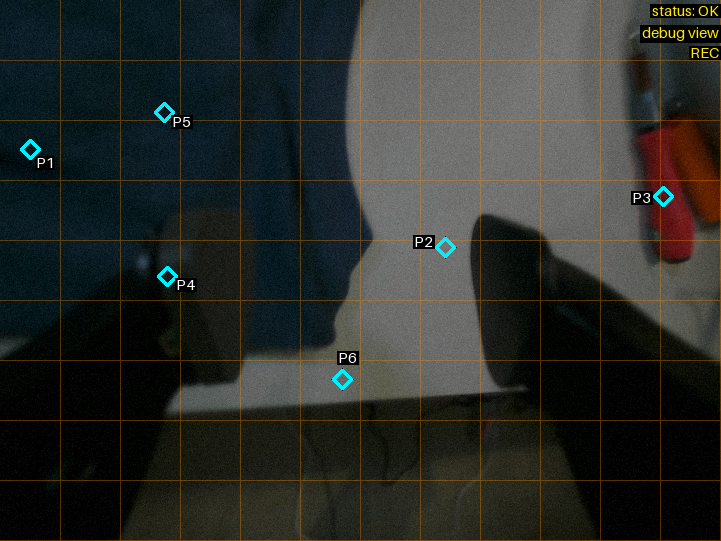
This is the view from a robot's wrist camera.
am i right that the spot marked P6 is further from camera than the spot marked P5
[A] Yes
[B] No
[A]
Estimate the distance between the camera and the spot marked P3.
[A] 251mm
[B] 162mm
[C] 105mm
[A]
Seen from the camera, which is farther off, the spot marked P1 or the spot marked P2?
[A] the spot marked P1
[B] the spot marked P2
[B]
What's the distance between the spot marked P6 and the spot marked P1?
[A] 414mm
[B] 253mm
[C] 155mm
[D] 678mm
[C]
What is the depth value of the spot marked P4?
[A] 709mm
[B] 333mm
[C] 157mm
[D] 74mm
[D]
